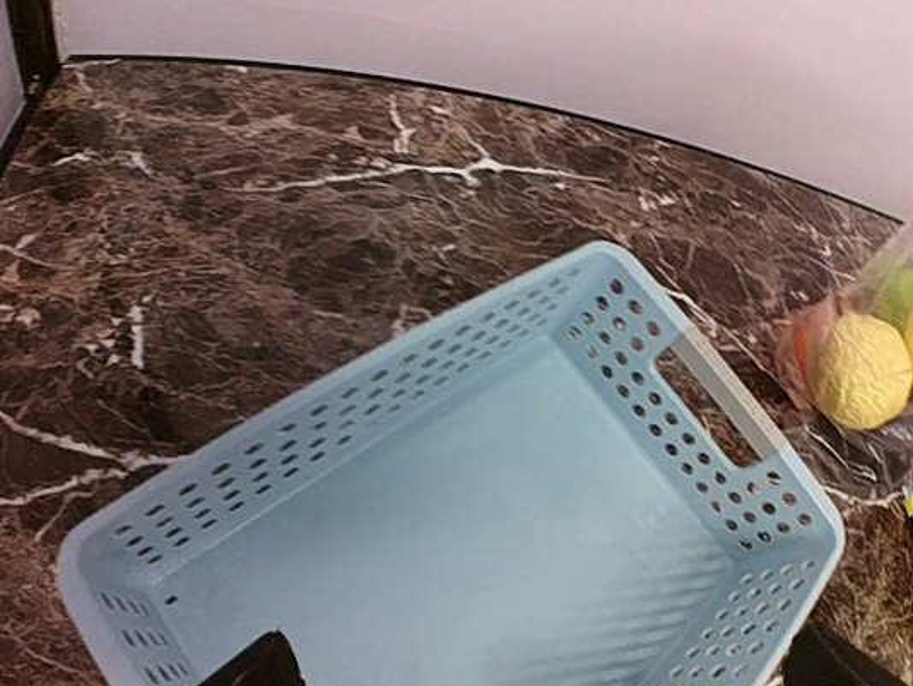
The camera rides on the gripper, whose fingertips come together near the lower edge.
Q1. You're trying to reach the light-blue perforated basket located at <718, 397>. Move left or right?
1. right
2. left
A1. 1. right

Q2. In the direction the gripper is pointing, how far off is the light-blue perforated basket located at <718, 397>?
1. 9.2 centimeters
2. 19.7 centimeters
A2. 2. 19.7 centimeters

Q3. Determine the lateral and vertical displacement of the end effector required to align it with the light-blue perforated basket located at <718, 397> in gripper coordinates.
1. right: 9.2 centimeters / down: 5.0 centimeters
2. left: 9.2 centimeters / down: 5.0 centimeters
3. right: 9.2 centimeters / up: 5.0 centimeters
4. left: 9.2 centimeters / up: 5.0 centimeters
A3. 1. right: 9.2 centimeters / down: 5.0 centimeters

